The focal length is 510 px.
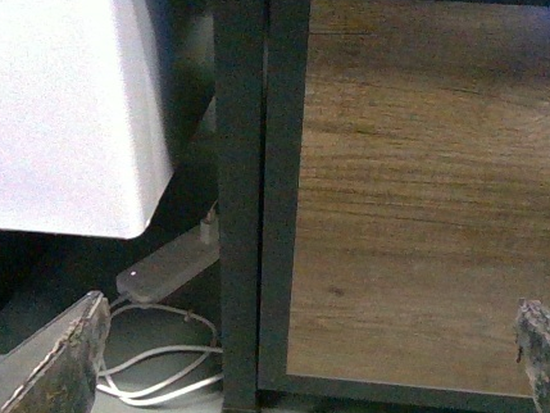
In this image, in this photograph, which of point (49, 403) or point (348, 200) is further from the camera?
point (348, 200)

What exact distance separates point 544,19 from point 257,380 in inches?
18.62

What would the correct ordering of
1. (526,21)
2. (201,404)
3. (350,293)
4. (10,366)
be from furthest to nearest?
(201,404)
(350,293)
(526,21)
(10,366)

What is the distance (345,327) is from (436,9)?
0.316m

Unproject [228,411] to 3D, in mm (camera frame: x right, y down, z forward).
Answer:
(-59, 259, 645)

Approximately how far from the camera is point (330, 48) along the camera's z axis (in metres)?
0.360

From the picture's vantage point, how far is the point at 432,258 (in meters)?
0.455

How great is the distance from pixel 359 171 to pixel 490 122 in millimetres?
103

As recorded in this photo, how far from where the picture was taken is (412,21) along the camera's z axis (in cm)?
34.5

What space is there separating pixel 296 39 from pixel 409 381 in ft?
1.303

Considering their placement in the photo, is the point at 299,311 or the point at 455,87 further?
the point at 299,311

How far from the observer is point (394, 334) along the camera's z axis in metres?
0.521

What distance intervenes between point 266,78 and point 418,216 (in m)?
0.172

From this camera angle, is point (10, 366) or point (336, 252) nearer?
point (10, 366)

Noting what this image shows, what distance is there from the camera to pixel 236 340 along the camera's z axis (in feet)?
1.860

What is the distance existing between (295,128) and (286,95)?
28 millimetres

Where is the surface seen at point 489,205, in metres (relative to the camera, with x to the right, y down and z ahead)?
(0.174, -0.001, 0.419)

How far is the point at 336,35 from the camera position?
35.5 cm

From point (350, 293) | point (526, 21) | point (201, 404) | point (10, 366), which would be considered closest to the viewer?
point (10, 366)

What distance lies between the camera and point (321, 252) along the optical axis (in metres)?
0.465

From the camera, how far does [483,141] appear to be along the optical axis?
0.388 metres

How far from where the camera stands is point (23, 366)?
0.244ft

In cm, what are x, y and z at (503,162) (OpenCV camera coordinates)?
(17.6, -3.4, 39.6)
